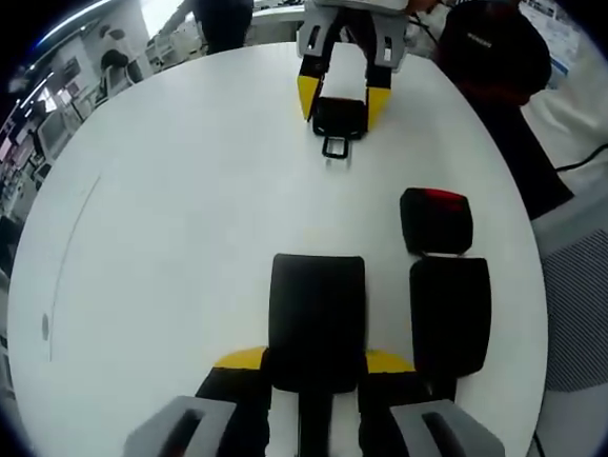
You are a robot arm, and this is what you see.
Q1. In this picture, how far from the camera is the point at [299, 85]? Roughly is fine.
A1. approximately 182 millimetres

Q2. Can you tell how far the point at [184, 350] is from the camera? Roughly is fine.
A2. approximately 111 millimetres

Q3. How far off is the point at [219, 86] from whoever took this picture? Roughly is fine.
A3. approximately 265 millimetres

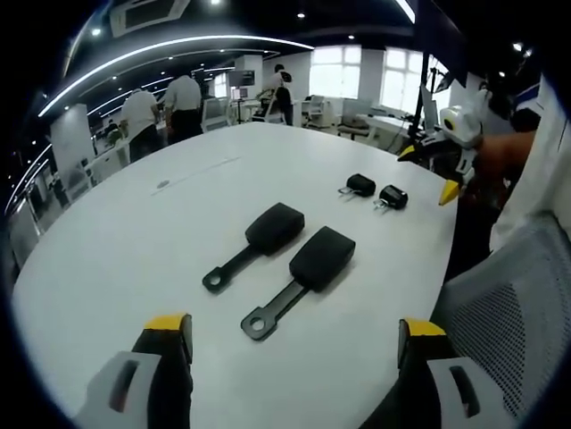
Q4. In this picture, how far from the camera is the point at [131, 230]? Roughly is fine.
A4. approximately 259 millimetres

Q5. Can you tell how far the point at [325, 86] is from the camera? Roughly is fine.
A5. approximately 3737 millimetres

Q6. How far off is the point at [347, 89] from whoever took this picture? Roughly is fine.
A6. approximately 3473 millimetres

